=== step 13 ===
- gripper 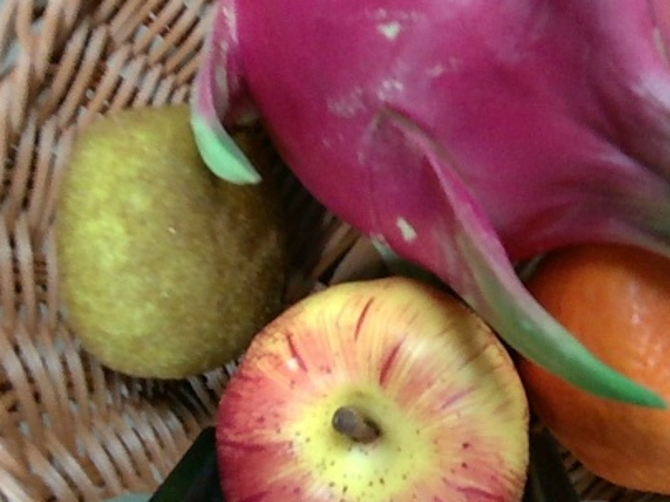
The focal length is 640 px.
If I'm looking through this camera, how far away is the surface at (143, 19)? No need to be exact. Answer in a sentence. The picture puts the surface at (143, 19) at a depth of 7 in.
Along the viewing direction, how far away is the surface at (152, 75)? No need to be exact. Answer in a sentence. In camera coordinates, the surface at (152, 75) has a depth of 7 in.
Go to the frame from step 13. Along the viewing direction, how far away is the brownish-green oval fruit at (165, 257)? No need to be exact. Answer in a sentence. Measured from the camera, the brownish-green oval fruit at (165, 257) is 6 in away.
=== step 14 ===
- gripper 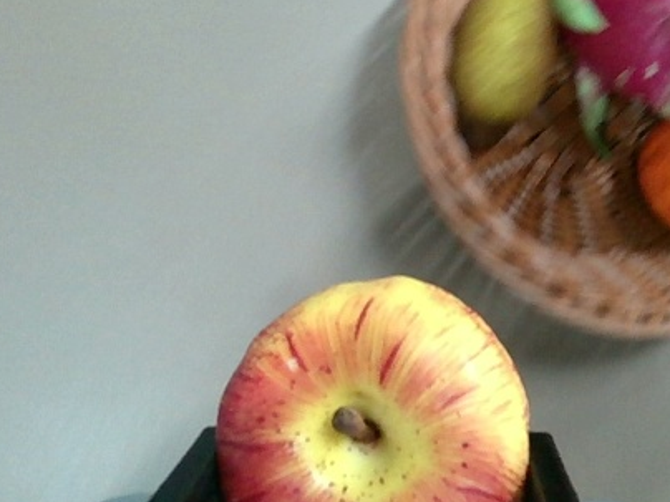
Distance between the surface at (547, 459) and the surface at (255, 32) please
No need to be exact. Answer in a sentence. The 3D distance between the surface at (547, 459) and the surface at (255, 32) comes to 11 in.
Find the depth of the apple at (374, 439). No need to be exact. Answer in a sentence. The distance between the lens and the apple at (374, 439) is 5 in.
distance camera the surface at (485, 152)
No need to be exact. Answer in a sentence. From the lens, the surface at (485, 152) is about 13 in away.
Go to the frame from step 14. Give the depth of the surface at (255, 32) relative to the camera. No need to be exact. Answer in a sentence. The surface at (255, 32) has a depth from the camera of 13 in.
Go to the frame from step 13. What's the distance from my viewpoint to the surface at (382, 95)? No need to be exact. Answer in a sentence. Measured from the camera, the surface at (382, 95) is 4 in away.
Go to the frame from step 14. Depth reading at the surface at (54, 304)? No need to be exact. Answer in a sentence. Seen from the camera, the surface at (54, 304) lies at a depth of 13 in.
